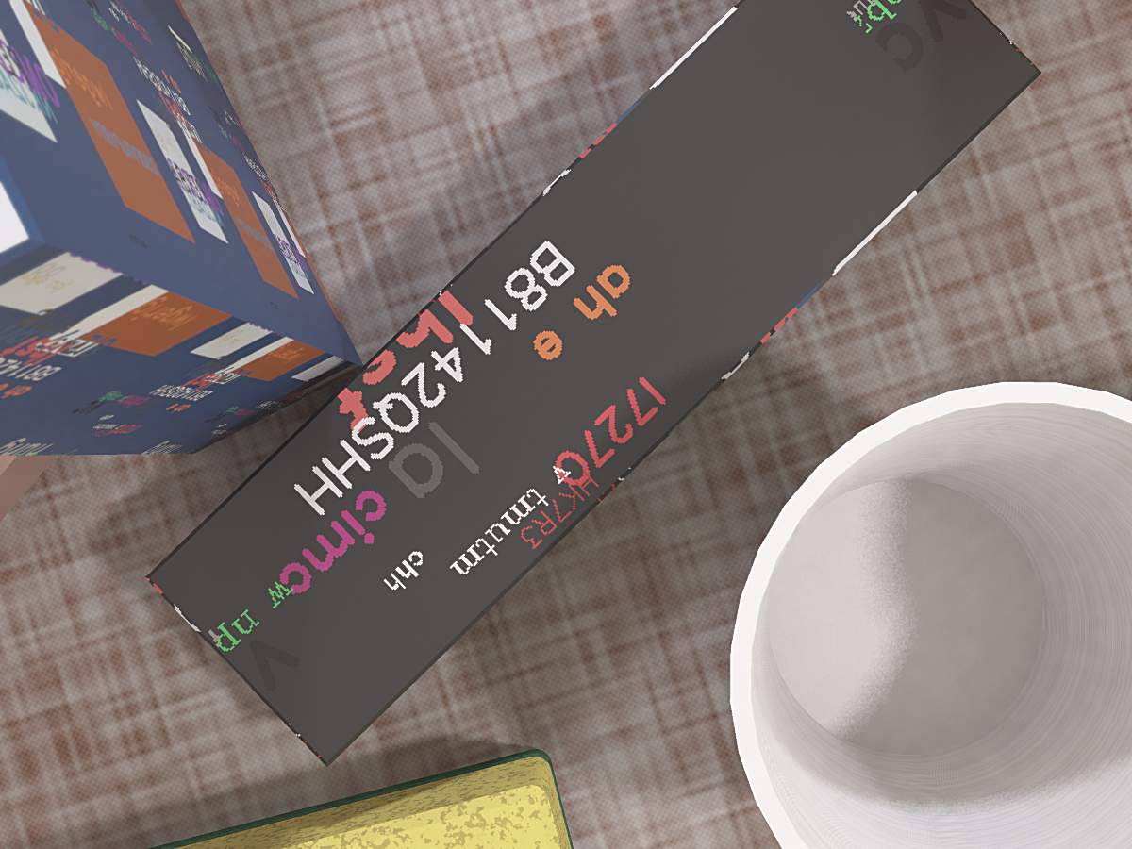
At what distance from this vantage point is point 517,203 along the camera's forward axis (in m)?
0.30

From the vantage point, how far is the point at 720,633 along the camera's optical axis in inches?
11.65

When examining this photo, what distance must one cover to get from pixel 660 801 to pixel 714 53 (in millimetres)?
148

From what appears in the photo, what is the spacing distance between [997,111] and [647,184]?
6.5 cm

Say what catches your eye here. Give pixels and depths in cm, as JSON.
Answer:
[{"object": "box", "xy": [578, 345], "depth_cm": 26.2}]

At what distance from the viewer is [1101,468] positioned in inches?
9.36

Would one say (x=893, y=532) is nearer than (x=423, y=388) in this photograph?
No

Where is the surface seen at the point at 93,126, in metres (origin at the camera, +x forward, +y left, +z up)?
(0.158, 0.051, 0.032)

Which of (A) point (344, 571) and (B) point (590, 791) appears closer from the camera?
(A) point (344, 571)

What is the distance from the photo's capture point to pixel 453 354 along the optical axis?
0.860 ft

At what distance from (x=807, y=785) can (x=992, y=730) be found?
6.4cm

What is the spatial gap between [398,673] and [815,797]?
76mm

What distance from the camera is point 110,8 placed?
0.21 m

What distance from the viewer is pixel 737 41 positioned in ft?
0.86

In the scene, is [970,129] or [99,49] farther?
[970,129]

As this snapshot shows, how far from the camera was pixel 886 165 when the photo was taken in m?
0.26

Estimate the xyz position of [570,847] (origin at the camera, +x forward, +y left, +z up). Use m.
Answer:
(0.286, -0.001, -0.083)

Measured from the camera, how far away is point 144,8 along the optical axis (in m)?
0.24
